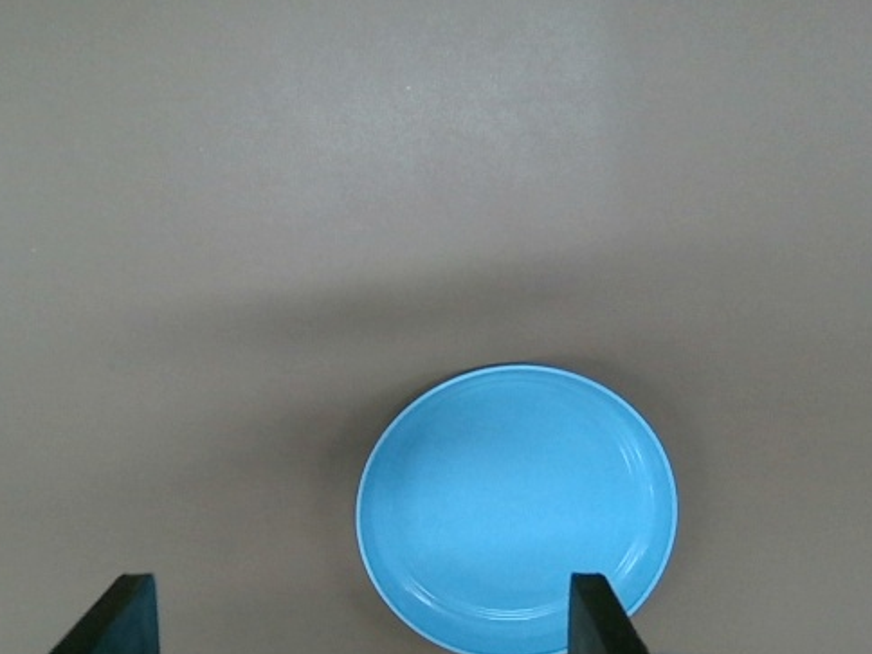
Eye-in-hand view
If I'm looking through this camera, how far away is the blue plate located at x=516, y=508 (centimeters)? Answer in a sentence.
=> The blue plate located at x=516, y=508 has a depth from the camera of 44.7 centimetres.
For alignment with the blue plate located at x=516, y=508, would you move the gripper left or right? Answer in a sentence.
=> The blue plate located at x=516, y=508 lies to the gripper's right.
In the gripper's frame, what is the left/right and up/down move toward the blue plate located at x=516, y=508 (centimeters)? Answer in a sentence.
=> Aligning the claw with the blue plate located at x=516, y=508 in the gripper's frame takes 7.8 centimetres right and 8.0 centimetres down.
